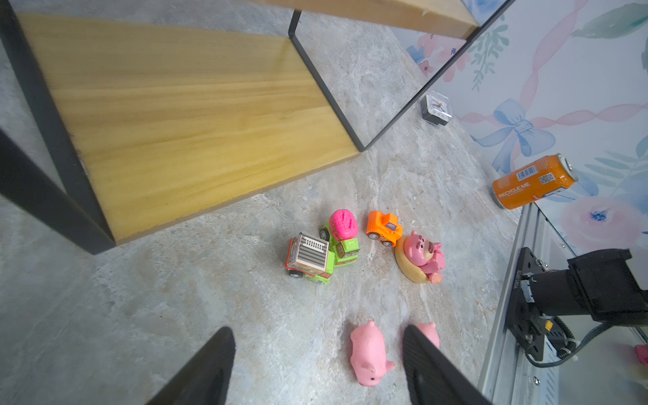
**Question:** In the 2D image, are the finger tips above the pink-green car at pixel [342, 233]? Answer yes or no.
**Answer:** No.

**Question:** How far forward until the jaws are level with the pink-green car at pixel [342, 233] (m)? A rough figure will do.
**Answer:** Roughly 0.13m.

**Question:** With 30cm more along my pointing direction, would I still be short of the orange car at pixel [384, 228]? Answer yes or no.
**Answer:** No.

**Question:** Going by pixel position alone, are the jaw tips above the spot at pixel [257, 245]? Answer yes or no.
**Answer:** No.

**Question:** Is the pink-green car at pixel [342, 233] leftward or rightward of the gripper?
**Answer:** Should be right.

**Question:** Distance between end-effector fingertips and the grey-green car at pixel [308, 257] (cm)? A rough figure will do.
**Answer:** That's about 10cm.

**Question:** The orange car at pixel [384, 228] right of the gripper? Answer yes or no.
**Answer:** Yes.

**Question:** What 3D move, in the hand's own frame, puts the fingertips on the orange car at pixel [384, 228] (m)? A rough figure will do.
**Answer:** You'd move 0.08m right, 0.05m down and 0.17m forward.

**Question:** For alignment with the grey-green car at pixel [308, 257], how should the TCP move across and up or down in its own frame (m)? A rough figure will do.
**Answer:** The gripper should go 0.01m left and 0.03m down.

